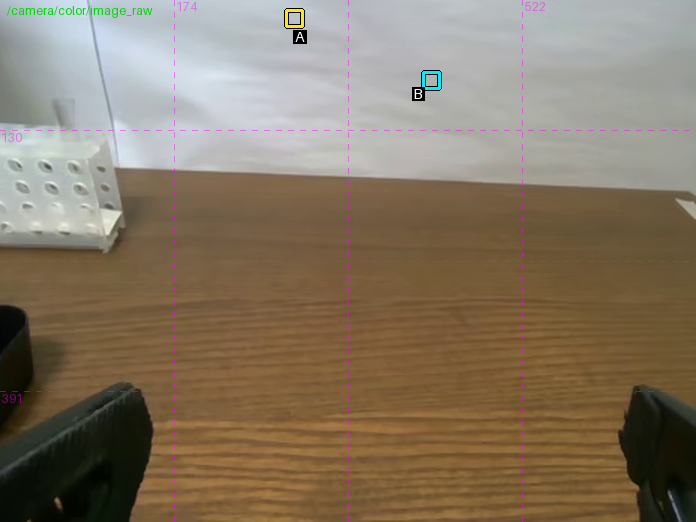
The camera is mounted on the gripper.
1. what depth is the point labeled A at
53.2 cm
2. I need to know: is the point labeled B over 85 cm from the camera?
No
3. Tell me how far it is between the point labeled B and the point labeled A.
16.7 cm
